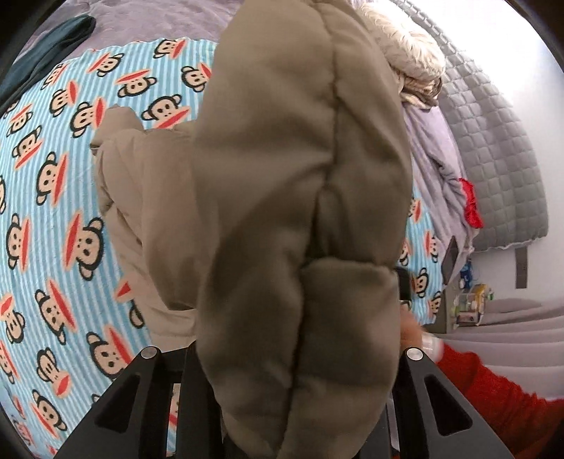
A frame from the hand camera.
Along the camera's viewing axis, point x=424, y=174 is 542 millimeters out.
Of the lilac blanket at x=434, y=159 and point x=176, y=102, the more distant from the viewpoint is the lilac blanket at x=434, y=159.
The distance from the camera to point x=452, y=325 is 826 millimeters.
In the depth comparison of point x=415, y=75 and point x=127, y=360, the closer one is point x=127, y=360.
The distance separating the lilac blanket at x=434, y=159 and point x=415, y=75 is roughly 295 millimeters.
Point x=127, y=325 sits 214 millimeters from the camera.
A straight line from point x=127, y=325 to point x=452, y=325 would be 1293 millimeters long.
